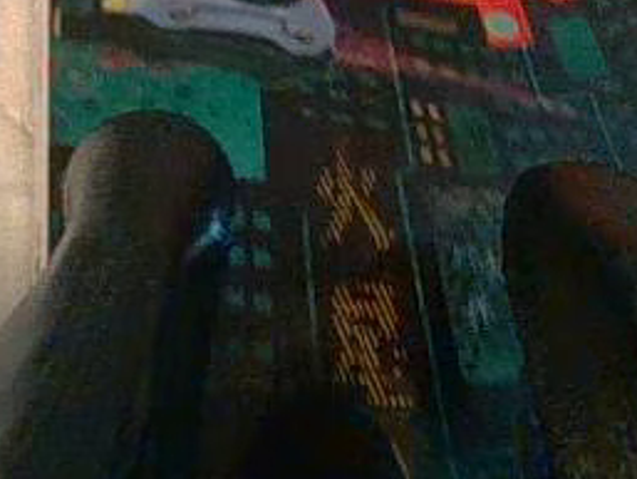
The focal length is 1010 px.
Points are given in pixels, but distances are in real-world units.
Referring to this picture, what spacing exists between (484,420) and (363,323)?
0.02 meters

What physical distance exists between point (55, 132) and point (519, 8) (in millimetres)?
62

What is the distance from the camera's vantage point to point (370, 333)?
11.2 cm

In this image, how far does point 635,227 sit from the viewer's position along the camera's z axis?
0.272 ft

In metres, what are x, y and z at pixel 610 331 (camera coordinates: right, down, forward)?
(0.021, 0.007, 0.076)

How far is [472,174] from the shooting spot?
0.399 ft

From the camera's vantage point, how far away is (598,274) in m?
0.08

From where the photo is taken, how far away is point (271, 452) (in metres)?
0.10

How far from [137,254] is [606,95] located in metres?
0.07

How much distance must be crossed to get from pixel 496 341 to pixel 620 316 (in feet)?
0.14

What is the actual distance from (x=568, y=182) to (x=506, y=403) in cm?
3.1

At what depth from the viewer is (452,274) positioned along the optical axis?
0.12 m

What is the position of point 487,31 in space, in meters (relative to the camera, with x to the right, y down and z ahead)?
(0.022, -0.027, 0.128)

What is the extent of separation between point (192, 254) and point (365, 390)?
0.109ft

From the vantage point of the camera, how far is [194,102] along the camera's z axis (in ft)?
0.37

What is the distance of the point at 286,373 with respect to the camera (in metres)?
0.11

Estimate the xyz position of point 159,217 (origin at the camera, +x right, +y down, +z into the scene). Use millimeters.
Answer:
(-14, -2, 86)

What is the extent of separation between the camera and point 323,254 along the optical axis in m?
0.11
